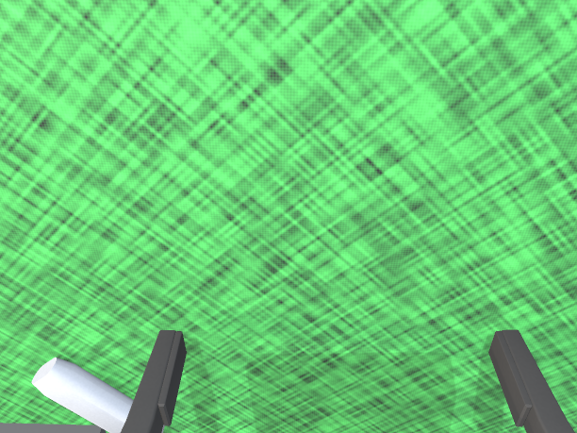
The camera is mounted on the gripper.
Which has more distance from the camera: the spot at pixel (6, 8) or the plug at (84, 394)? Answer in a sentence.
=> The plug at (84, 394), it's more distant.
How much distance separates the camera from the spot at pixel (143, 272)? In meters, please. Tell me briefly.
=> Approximately 0.141 m.
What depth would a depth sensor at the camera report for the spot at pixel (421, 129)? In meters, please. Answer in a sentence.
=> It's roughly 0.109 m from the lens.
